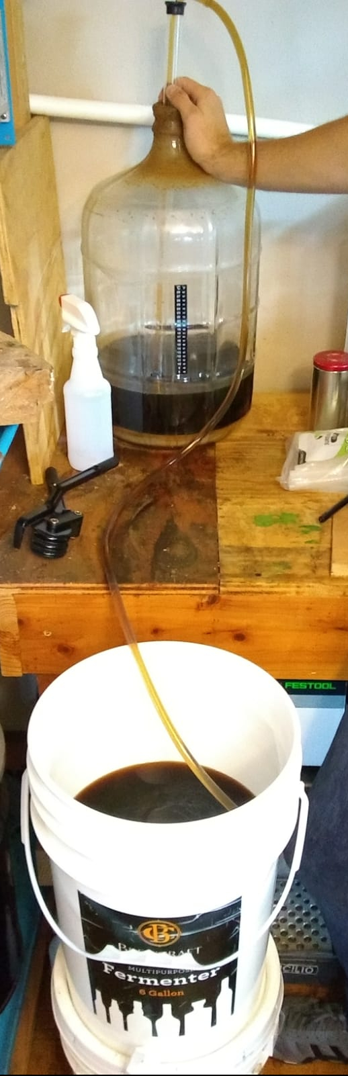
Guess how far the point at (76, 584) is from the lens. A rough figure will do. Say it as you would aloud. One hundred forty-one centimetres
Estimate how far from the lens the white spray bottle located at (85, 389) is. A rough figure will do. Say it as you would aloud. One hundred fifty-seven centimetres
Which is nearer to the camera, would you say: the bucket label located at (162, 968) or the glass carboy located at (169, 291)? The bucket label
